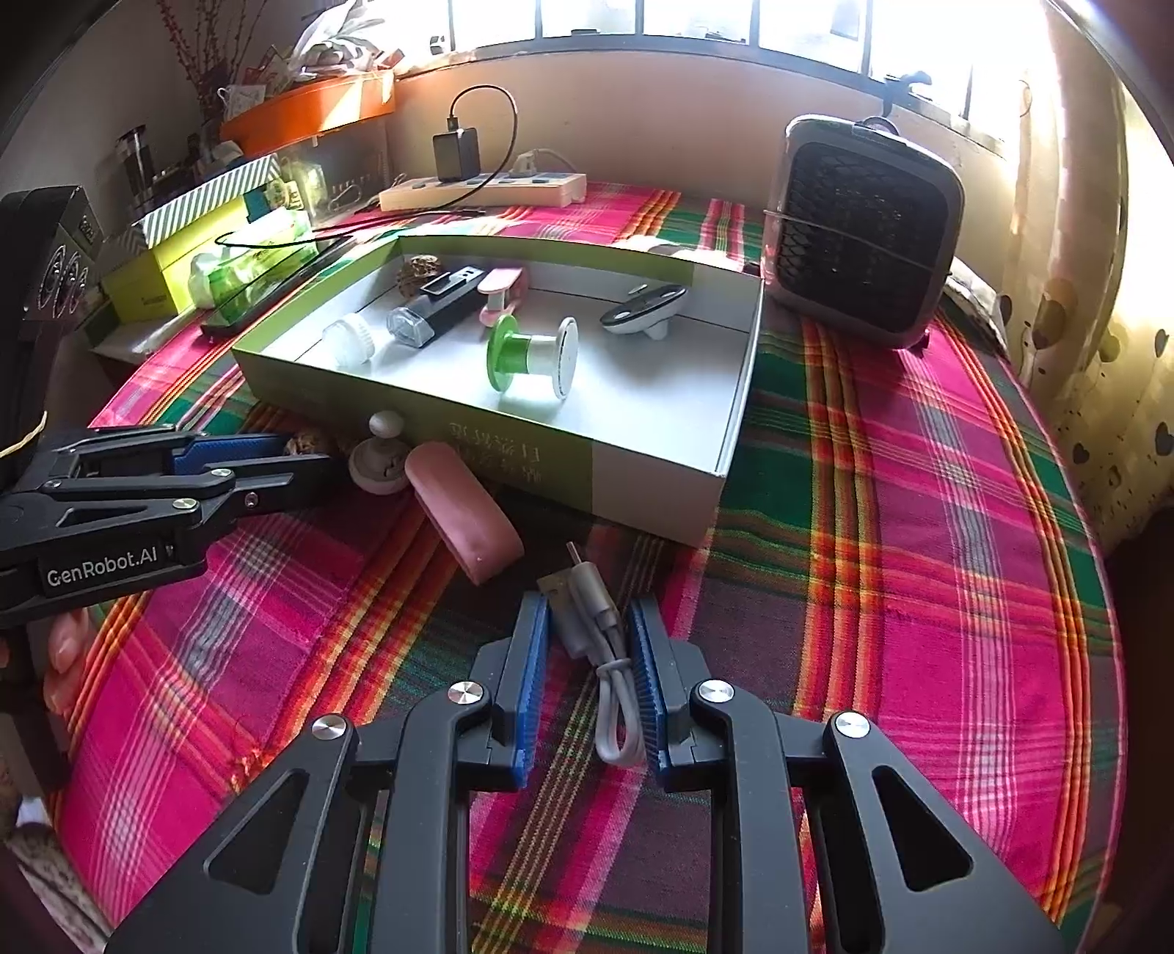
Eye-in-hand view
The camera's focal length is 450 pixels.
Considering the location of the pink case near (462, 511), what displacement along the camera's left/right, up/down and forward/back would the plaid cloth near (899, 561) need to reach it? In millimetres, please. -> left by 153, then up by 20, then back by 9
Is the pink case near (462, 511) narrow enough for the fingers, given they open to 40 mm? -> Yes.
